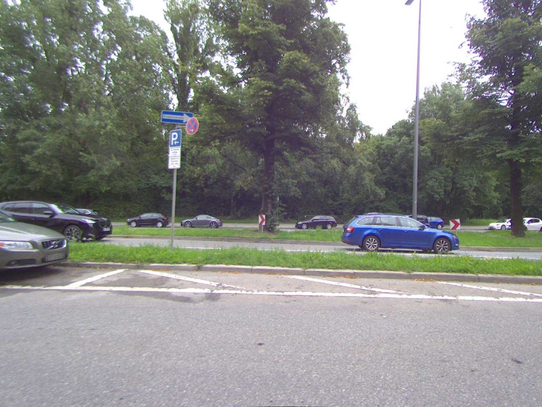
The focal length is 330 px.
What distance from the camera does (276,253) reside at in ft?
26.7

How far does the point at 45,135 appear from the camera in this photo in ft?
124

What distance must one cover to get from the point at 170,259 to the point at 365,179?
36.8 metres

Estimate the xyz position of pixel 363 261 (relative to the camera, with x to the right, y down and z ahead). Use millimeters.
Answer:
(2126, 1266, 7492)

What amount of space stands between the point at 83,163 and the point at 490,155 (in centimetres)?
4266

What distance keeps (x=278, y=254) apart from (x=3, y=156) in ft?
148

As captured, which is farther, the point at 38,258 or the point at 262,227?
the point at 262,227

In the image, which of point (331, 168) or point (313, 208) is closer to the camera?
point (331, 168)

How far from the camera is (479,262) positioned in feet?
23.7

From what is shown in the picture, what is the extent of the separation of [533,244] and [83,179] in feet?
140

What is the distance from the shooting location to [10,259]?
20.6 ft

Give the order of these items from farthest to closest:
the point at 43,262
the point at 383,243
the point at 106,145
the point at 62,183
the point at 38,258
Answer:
the point at 62,183 → the point at 106,145 → the point at 383,243 → the point at 43,262 → the point at 38,258

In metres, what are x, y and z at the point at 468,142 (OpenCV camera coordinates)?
(12.46, -3.66, 20.30)

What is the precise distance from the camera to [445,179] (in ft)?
139

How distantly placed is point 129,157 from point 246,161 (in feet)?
47.1

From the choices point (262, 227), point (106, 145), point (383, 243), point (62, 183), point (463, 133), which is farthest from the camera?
point (62, 183)

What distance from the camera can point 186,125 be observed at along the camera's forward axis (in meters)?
8.41

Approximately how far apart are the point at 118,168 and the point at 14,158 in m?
11.0

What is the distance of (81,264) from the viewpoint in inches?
303

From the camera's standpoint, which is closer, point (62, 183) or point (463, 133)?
point (463, 133)

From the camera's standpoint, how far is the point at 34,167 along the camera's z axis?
3958cm

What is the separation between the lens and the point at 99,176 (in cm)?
3906

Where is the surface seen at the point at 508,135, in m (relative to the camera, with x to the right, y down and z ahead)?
(14.94, -4.09, 20.21)
